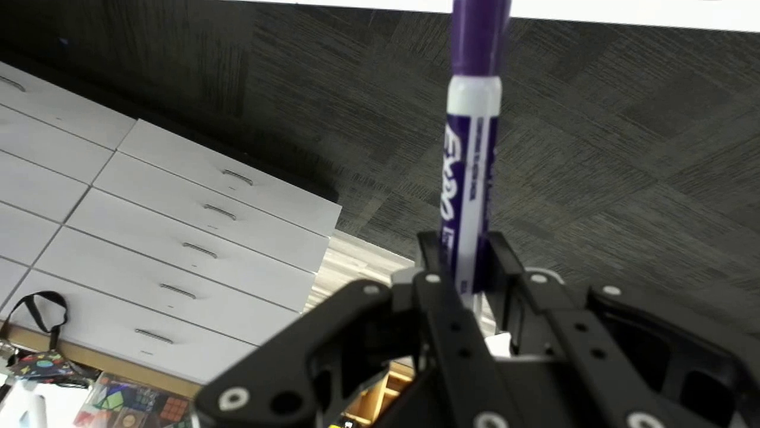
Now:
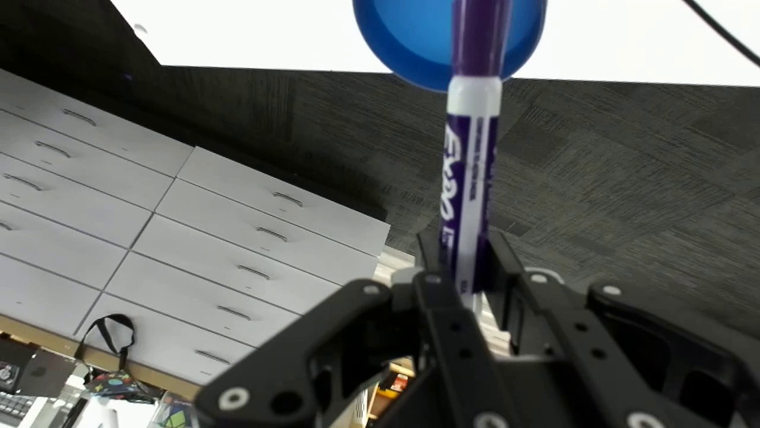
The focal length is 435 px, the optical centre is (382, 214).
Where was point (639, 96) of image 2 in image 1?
[578, 83]
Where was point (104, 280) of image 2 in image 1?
[33, 256]
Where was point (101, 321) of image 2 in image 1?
[29, 298]
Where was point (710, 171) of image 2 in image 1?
[637, 157]
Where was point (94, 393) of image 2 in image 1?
[20, 376]
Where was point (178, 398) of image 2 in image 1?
[116, 379]
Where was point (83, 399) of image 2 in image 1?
[6, 386]
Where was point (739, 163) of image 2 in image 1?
[662, 150]
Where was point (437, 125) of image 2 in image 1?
[390, 105]
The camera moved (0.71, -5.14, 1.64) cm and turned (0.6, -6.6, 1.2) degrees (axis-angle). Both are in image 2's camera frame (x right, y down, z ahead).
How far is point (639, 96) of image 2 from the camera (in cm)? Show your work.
Match in image 1: (578, 83)
Lens distortion: small
Corrected for the turn = (578, 83) rotated by (-0.6, 6.6, -1.2) degrees = (638, 75)
Shift in y = 75 - 96 = -21 px
Pixels from centre = 75 - 214 = -139 px
Depth = (focal length × move down - pixels from centre × move ahead) / shift = (435 × (-5.14) - (-139) × 1.64) / (-21) = (-2235.9 - (-227.96)) / (-21) = -2007.94 / (-21) = 95.6 cm
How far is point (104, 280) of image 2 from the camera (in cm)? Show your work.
Match in image 1: (33, 256)
Lens distortion: small
Corrected for the turn = (33, 256) rotated by (-0.6, 6.6, -1.2) degrees = (109, 263)
Shift in y = 263 - 280 = -17 px
Pixels from centre = 263 - 214 = 49 px
Depth = (focal length × move down - pixels from centre × move ahead) / shift = (435 × (-5.14) - 49 × 1.64) / (-17) = (-2235.9 - 80.36) / (-17) = -2316.26 / (-17) = 136.3 cm
